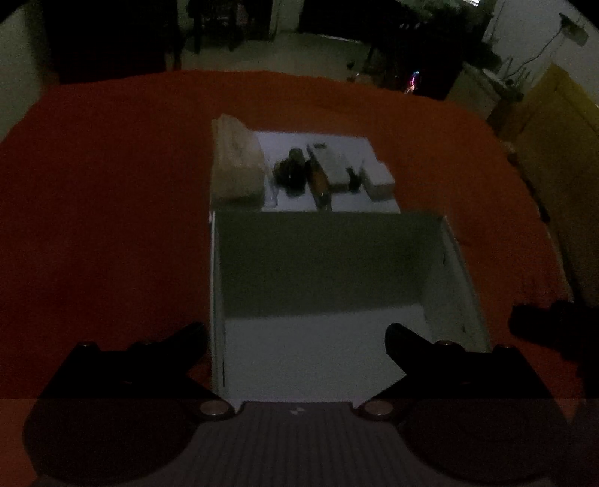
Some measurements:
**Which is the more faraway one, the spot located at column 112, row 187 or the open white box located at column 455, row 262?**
spot located at column 112, row 187

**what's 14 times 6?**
84

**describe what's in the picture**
A dim room with an open, empty white box on a red-orange surface, a few small items on a white sheet behind it, and dark gripper parts at the bottom.

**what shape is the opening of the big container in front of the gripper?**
It's roughly rectangular.

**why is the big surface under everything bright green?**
It's not green, it's red-orange.

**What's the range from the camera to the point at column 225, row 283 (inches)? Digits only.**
16.5

